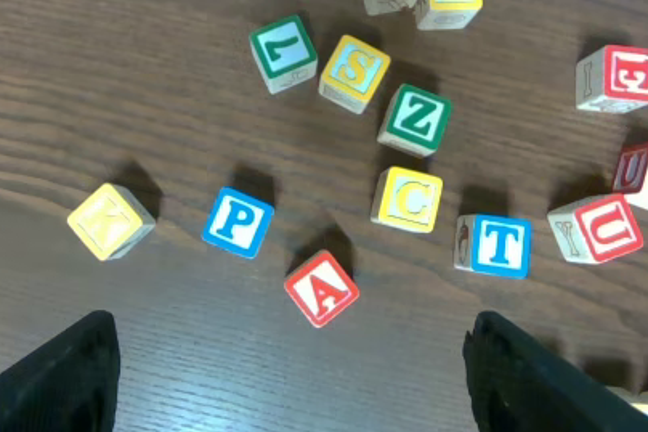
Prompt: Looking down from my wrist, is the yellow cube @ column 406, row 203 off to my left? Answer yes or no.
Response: No

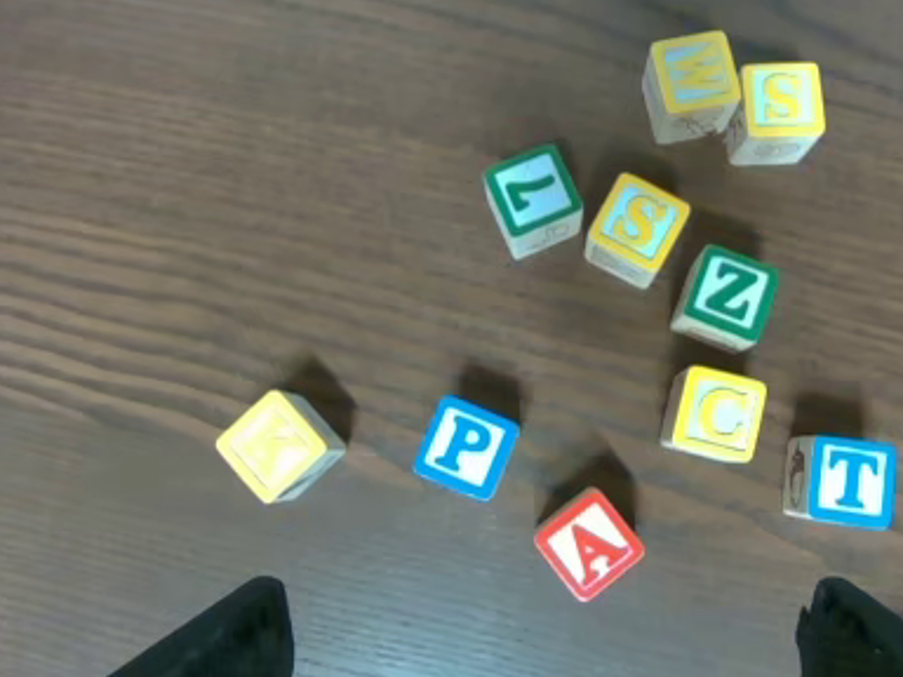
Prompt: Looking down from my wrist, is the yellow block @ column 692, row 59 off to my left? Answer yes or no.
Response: No

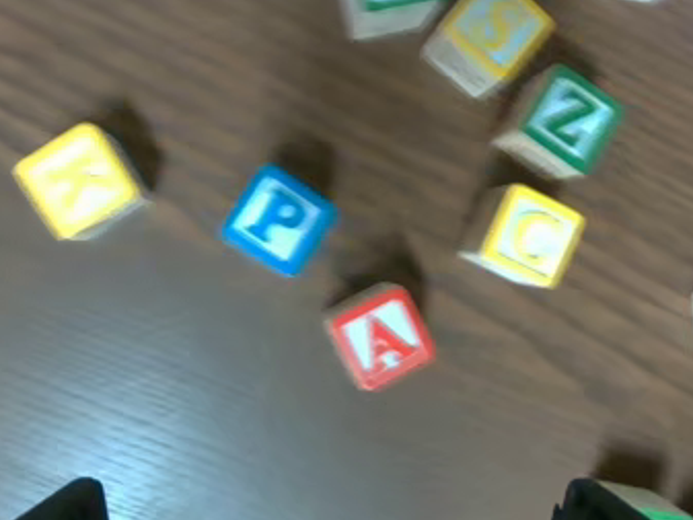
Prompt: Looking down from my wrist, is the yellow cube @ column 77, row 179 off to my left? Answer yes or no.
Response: Yes

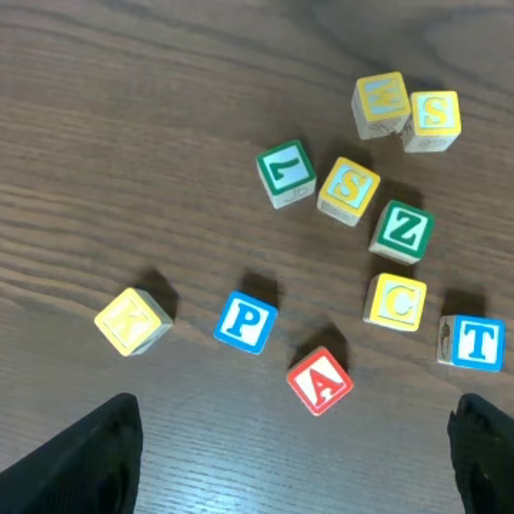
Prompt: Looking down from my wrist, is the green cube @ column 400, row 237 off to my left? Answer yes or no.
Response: No

